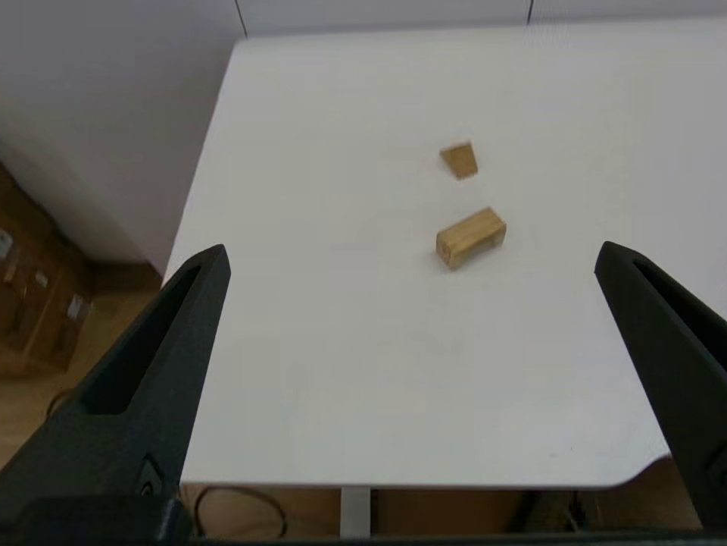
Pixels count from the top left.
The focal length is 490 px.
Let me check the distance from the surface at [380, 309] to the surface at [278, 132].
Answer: 10.7in
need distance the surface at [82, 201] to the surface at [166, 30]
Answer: 22.7in
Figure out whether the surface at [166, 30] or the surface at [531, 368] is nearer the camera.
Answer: The surface at [531, 368]
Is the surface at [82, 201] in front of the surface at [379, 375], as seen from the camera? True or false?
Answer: False
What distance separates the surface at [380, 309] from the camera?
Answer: 17.7in
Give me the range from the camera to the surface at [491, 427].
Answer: 15.2in
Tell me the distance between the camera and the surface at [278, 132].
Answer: 23.3in
